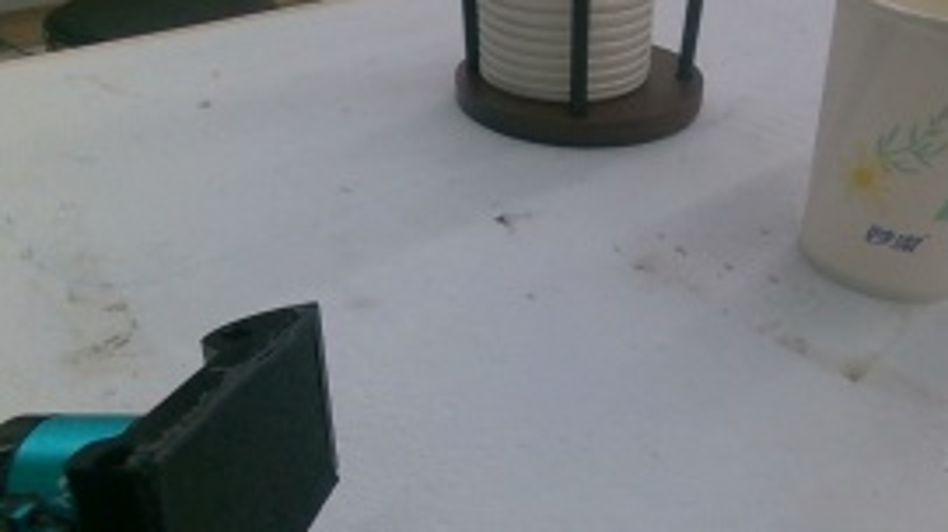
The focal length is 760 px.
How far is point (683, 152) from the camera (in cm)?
30.2
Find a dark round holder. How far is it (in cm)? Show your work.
Position in the image: (641, 117)
Edges: (465, 112), (702, 90)
Span in pixels = √((702 − 465)² + (112 − 90)²) = 238 px
Real span ≈ 10.0 cm
Depth = focal length × real span / span in pixels = 760 × 10.0 / 238 = 31.9 cm
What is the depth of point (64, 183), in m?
0.26
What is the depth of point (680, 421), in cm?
18.1
